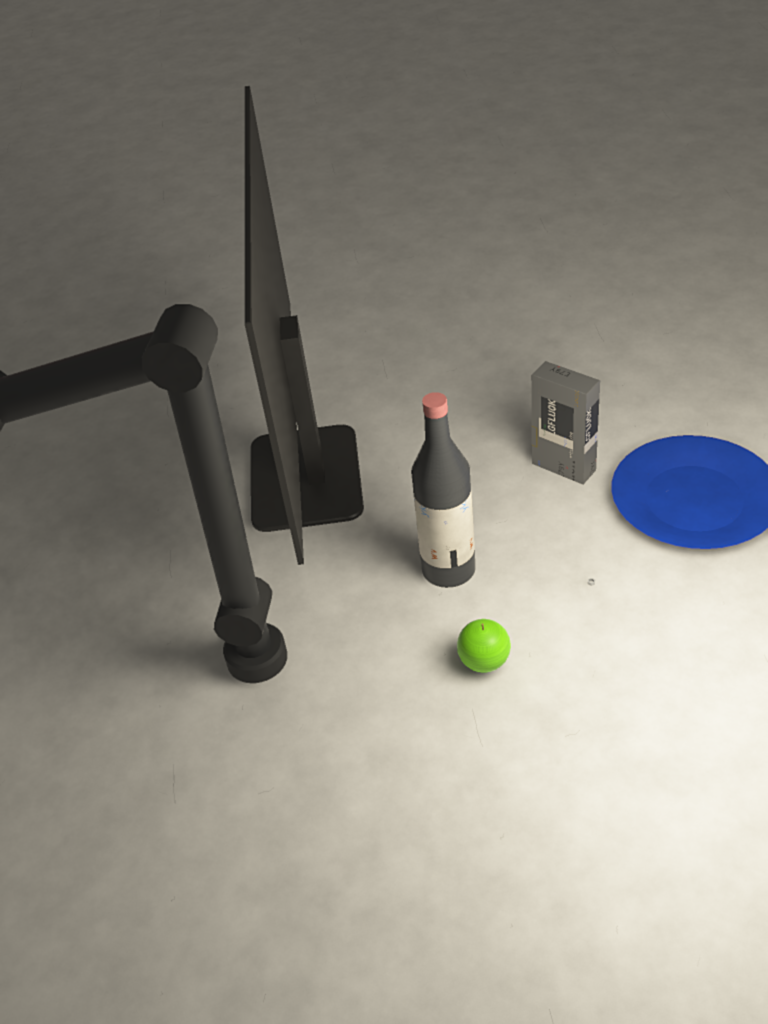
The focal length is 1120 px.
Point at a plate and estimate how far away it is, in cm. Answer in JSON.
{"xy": [693, 491], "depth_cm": 162.4}
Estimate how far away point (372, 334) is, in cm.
199.2
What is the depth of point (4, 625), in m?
1.57
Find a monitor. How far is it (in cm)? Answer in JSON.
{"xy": [286, 385], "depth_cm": 153.9}
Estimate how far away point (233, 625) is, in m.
1.38
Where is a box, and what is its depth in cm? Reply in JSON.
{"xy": [564, 421], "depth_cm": 160.3}
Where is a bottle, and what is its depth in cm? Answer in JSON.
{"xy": [443, 501], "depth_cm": 142.7}
